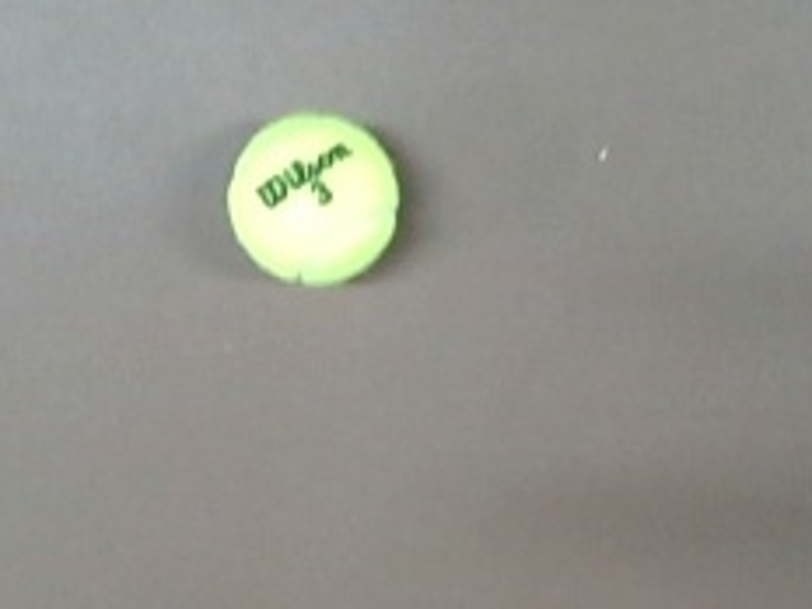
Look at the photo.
the ball at (313, 180) width across	6.7 cm
the ball at (313, 180) z distance from camera	53.3 cm
